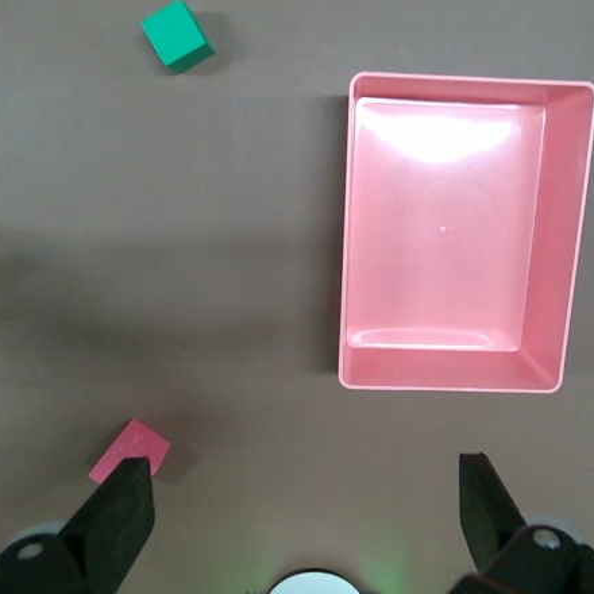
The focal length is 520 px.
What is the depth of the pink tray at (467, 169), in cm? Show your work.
Real size ≈ 25.6 cm
Opposite edges: (344, 229), (578, 239)
Size in pixels = sqrt((578 - 344)^2 + (239 - 229)^2) = 234 px
Distance = focal length * real size / size in pixels = 520 * 25.6 / 234 = 56.9 cm
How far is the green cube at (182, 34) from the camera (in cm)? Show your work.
Real size ≈ 5.3 cm
Opposite edges: (155, 51), (199, 24)
Size in pixels = sqrt((199 - 155)^2 + (51 - 24)^2) = 52 px
Distance = focal length * real size / size in pixels = 520 * 5.3 / 52 = 53.0 cm
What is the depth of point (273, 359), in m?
0.66
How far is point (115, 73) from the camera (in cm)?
58.2
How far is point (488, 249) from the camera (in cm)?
63.0
